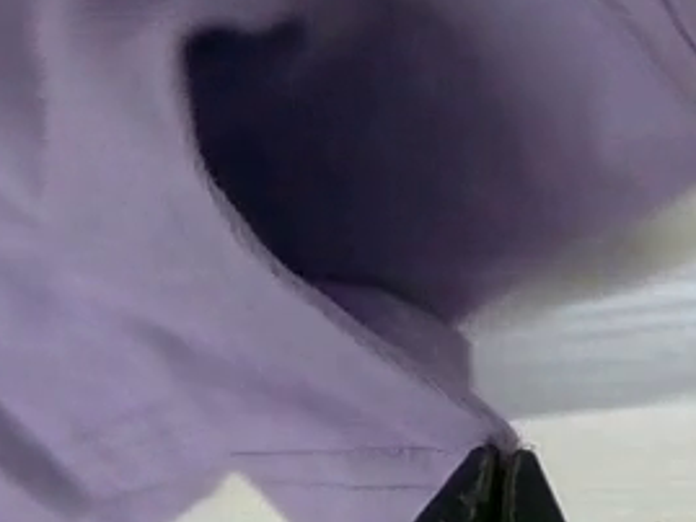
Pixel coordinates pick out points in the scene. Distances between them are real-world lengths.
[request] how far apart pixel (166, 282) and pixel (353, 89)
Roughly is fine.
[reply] 6 cm
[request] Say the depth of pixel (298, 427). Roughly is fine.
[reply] 21 cm
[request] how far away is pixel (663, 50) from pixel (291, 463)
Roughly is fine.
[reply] 13 cm
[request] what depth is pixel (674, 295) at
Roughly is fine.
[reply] 16 cm
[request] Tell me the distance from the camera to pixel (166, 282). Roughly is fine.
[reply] 20 cm
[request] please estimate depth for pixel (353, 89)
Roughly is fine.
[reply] 17 cm
